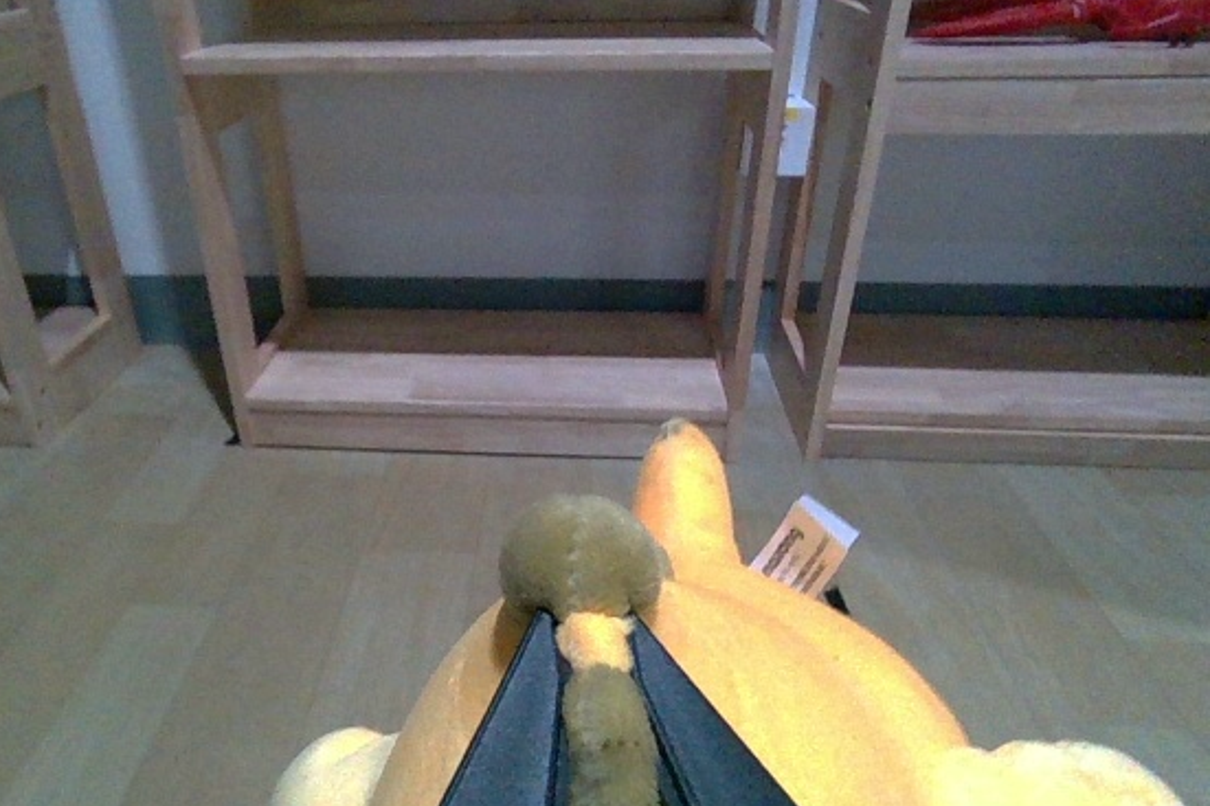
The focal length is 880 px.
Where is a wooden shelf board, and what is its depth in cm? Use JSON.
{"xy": [690, 49], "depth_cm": 94.7}
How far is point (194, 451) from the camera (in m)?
1.123
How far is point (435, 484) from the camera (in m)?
1.064
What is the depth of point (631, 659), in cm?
8.9
